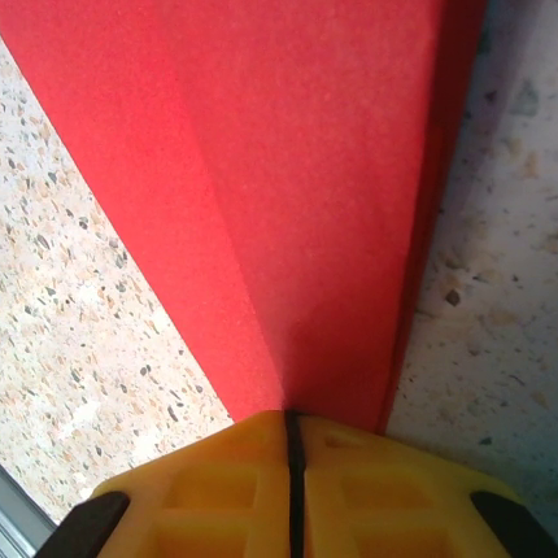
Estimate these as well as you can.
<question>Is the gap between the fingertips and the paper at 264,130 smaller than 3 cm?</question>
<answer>No.</answer>
